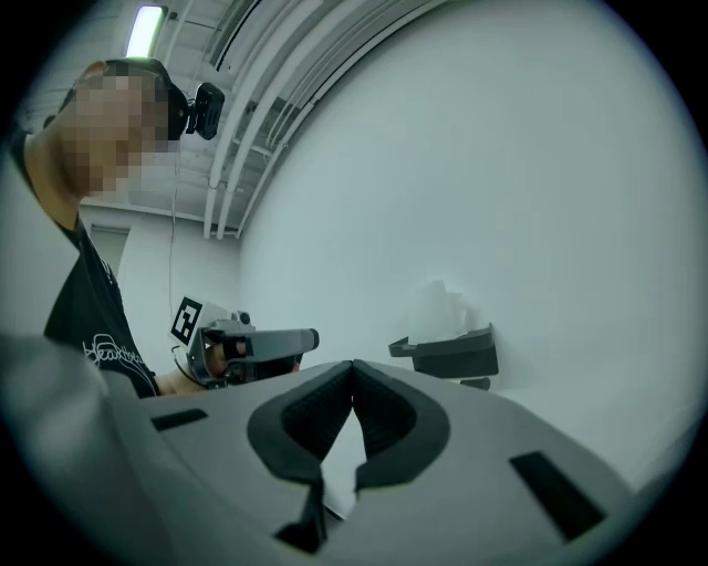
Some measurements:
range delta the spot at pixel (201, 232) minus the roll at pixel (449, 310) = 59.9 inches
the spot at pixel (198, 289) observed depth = 63.3 inches
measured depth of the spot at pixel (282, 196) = 40.0 inches
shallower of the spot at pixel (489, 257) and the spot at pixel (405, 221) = the spot at pixel (489, 257)
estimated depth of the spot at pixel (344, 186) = 21.8 inches
